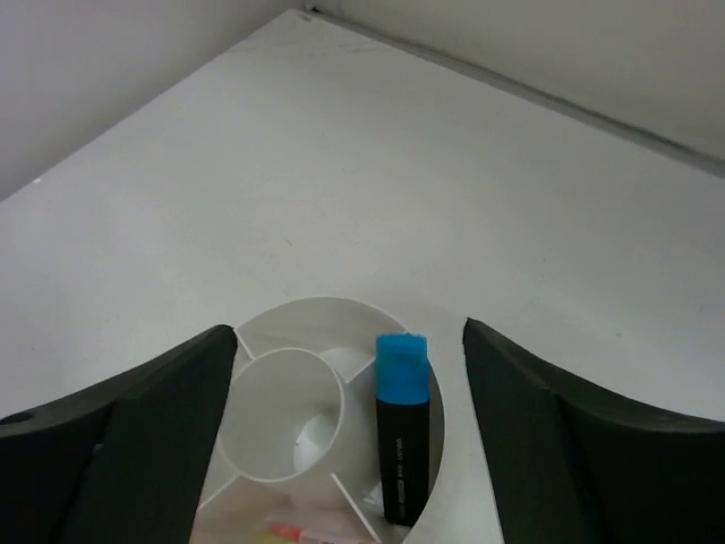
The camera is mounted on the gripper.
forward gap from fingertips along the gripper's axis to the blue-capped highlighter located at (401,354) (mm) = 29
jaw tips to the round white organiser located at (296,450) forward along the gripper's axis (mm) = 16
lateral move to align with the blue-capped highlighter located at (401,354) (mm) = right 23
